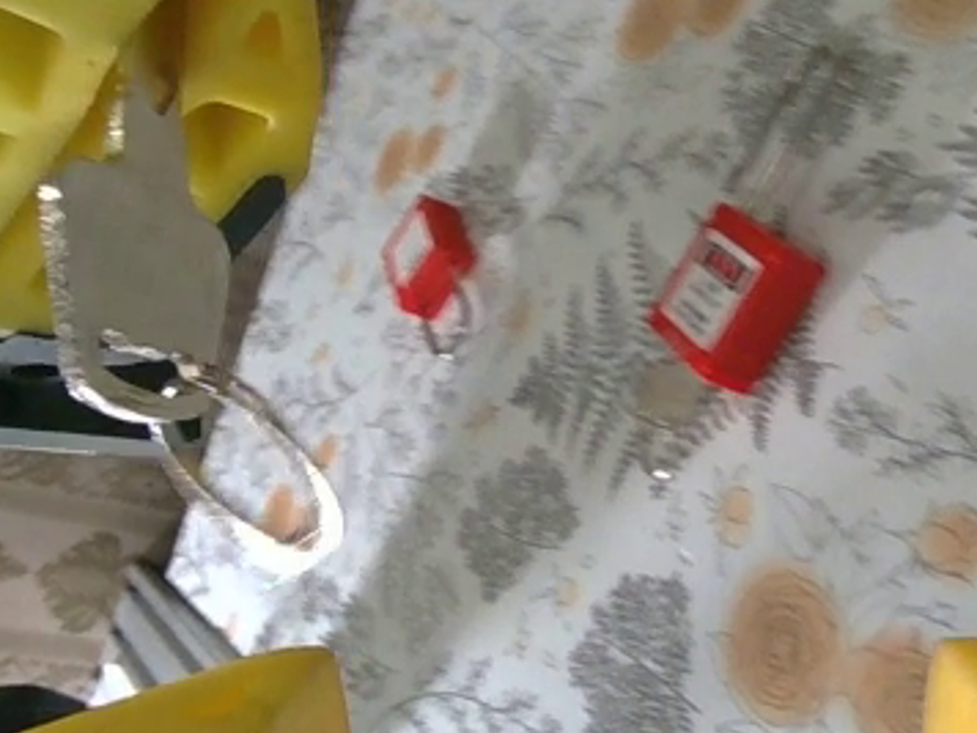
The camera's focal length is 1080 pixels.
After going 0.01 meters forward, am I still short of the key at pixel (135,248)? yes
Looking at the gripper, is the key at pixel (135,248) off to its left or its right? left
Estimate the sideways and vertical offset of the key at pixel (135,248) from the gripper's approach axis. 0.047 meters to the left, 0.033 meters up
